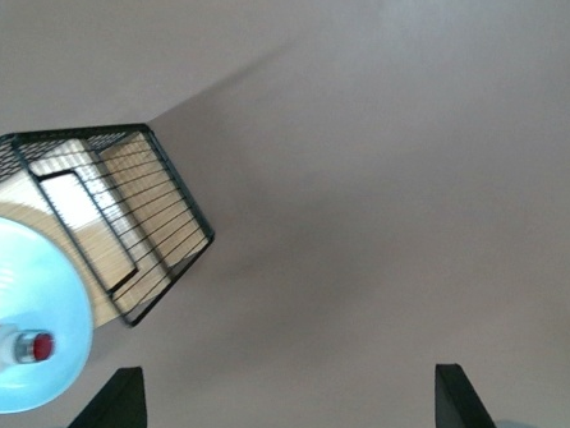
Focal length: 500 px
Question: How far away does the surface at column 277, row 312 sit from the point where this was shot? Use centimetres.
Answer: 61.3 cm

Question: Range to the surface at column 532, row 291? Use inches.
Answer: 22.5 in

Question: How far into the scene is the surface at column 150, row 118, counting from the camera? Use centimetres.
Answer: 57.6 cm

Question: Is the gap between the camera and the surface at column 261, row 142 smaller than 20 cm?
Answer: No

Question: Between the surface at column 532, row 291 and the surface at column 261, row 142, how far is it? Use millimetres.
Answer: 366 mm

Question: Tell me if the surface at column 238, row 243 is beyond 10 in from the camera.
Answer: Yes

